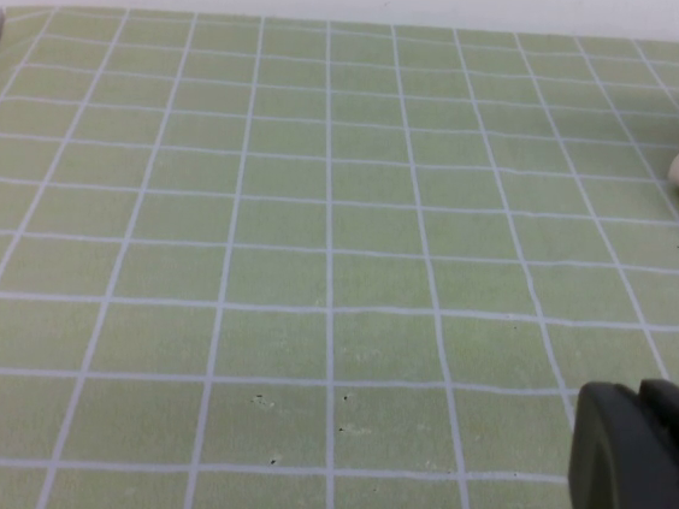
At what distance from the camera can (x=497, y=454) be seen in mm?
276

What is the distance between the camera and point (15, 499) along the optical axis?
0.811 feet

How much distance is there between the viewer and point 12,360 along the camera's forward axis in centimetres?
29.1

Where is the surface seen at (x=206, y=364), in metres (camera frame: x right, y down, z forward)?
(-0.054, 0.045, 0.297)

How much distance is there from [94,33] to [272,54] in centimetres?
12.4

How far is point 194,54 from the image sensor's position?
1.638 feet

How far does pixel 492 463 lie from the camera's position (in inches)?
10.74

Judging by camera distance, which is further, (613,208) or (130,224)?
(613,208)

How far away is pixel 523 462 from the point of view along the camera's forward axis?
0.900ft

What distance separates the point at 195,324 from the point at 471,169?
19.6 centimetres

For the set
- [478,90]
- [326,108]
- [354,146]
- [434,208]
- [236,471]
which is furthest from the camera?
[478,90]

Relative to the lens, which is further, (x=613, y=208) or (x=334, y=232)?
(x=613, y=208)

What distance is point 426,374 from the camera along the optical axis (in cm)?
30.2

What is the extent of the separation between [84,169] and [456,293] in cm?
20.7

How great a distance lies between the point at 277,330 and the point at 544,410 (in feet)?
0.378

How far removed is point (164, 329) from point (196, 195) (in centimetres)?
9.5

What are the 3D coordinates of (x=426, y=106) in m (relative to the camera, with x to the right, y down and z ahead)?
(0.057, -0.097, 0.476)

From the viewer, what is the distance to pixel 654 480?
0.267ft

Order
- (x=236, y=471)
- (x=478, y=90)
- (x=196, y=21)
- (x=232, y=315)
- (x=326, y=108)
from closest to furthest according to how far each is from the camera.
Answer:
(x=236, y=471)
(x=232, y=315)
(x=326, y=108)
(x=478, y=90)
(x=196, y=21)

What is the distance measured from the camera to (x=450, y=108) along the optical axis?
0.476 metres

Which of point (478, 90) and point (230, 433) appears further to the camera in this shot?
point (478, 90)

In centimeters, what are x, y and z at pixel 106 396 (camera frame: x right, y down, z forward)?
(-8.9, 5.4, 28.1)

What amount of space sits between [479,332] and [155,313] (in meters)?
0.142
